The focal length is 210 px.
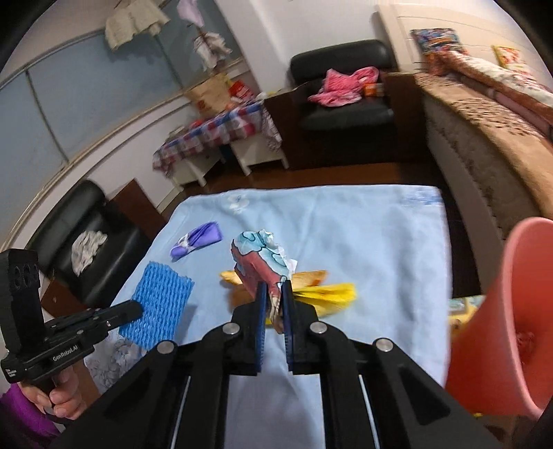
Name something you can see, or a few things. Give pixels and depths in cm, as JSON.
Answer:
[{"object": "crumpled wrapper", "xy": [262, 257], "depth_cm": 14.2}]

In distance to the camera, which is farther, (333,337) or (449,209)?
(449,209)

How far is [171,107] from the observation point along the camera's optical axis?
1.792 m

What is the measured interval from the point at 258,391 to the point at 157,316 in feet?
0.393

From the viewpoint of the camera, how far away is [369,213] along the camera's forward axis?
9.87 inches

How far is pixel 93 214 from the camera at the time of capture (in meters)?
1.095

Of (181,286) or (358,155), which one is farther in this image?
(358,155)

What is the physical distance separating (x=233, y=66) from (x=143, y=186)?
143.1cm

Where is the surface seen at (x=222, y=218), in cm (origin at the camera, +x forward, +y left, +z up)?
(37.6, 9.5, 3.0)

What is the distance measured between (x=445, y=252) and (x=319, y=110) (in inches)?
48.42

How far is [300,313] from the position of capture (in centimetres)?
9.1

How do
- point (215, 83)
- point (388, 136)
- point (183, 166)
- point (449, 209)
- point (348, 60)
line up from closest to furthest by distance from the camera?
point (449, 209)
point (388, 136)
point (348, 60)
point (215, 83)
point (183, 166)

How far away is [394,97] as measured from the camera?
797 mm

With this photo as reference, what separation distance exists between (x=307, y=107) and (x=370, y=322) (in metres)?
1.361

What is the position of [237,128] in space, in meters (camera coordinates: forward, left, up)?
(1.307, 0.254, 0.724)

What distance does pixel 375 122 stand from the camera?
36.76 inches

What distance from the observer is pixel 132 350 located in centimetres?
23.4

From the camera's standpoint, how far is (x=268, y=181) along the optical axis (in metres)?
1.459
